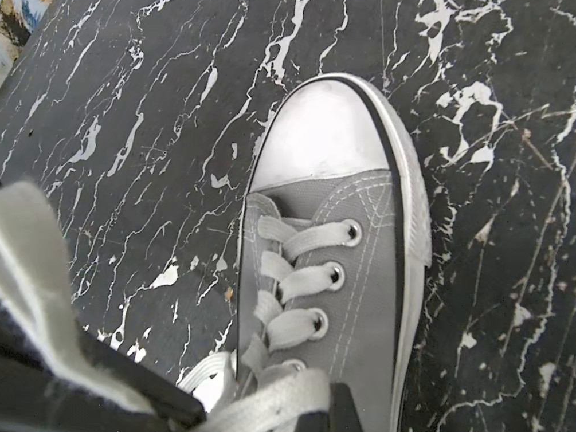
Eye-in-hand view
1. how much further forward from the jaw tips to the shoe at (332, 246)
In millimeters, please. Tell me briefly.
Something like 82 mm.
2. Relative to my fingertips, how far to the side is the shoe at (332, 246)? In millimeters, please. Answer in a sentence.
I'd say 5 mm to the left.
